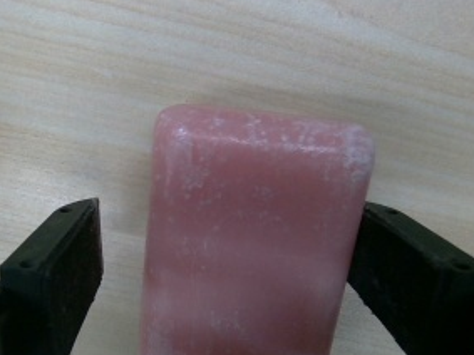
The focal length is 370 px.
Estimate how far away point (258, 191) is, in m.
0.071
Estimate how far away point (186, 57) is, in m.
0.107
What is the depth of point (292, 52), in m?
0.104
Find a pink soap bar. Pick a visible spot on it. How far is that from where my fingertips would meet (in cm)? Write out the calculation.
Where the fingertips would meet: at (219, 220), depth ≈ 11.2 cm
Pink soap bar: at (263, 173), depth ≈ 7.0 cm
Ahead = object depth − fingertip depth = 7.0 − 11.2 = -4.2 cm
Right of the fingertips ≈ 0.5 cm
Down from the fingertips ≈ -1.1 cm
Straight-line distance = √(ahead² + right² + down²) = √((-4.2)² + 0.5² + (-1.1)²) = 4.4 cm
